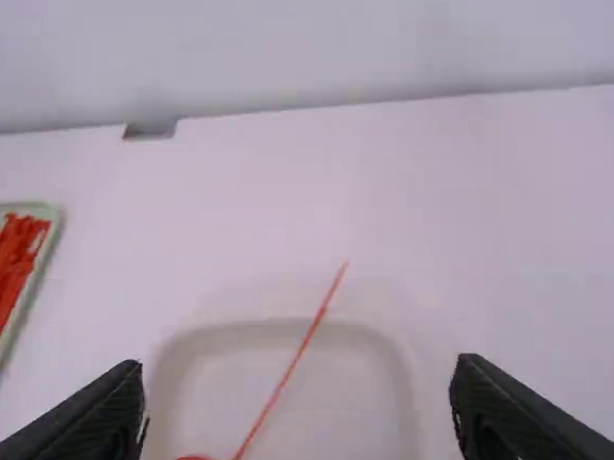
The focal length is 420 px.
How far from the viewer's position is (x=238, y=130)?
483 millimetres

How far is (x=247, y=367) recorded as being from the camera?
0.32 metres

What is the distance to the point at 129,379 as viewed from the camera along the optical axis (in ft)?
0.28

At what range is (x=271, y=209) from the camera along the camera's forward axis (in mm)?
411

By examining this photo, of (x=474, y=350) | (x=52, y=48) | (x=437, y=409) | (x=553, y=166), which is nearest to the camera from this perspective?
(x=437, y=409)

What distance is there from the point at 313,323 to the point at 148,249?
0.19m

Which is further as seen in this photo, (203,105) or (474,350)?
(203,105)

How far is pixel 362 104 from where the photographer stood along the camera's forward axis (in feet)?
1.60

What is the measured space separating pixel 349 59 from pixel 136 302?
1.090ft

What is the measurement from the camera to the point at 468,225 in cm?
37.8

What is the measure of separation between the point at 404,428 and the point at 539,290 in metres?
0.16

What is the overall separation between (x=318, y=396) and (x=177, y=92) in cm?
38.1

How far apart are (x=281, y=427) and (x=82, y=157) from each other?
384mm

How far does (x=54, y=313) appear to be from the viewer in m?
0.37

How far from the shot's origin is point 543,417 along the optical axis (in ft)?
0.21

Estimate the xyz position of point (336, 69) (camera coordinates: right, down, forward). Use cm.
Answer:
(3.3, -18.0, 46.8)

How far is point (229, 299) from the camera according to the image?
1.181 feet

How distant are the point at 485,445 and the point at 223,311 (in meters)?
0.29

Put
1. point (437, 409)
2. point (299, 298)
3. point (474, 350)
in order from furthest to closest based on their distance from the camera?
point (299, 298), point (474, 350), point (437, 409)

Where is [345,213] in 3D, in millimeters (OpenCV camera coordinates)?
(37, -16, 400)

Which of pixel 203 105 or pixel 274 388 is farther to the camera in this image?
pixel 203 105

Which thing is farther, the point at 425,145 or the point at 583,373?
the point at 425,145

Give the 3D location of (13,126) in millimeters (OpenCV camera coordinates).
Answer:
(-389, -138, 539)
